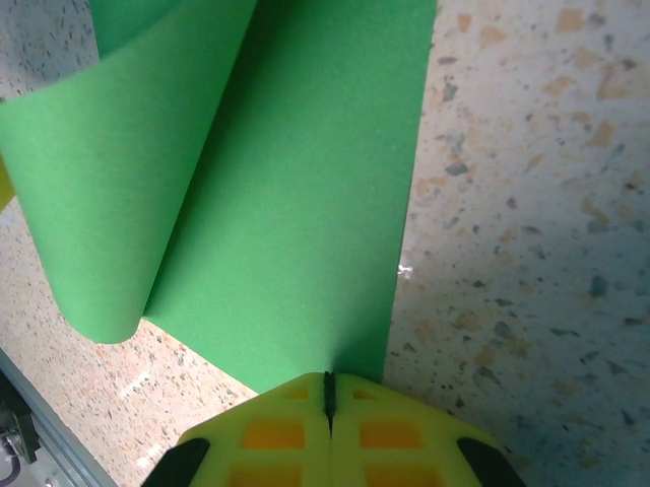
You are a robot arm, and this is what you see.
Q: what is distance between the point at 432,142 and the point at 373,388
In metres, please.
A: I get 0.050 m.
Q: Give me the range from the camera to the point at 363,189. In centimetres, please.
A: 7.4 cm.
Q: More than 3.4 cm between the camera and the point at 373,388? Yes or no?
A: Yes
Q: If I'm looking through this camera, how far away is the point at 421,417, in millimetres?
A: It's about 69 mm away.
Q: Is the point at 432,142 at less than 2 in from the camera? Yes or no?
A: No
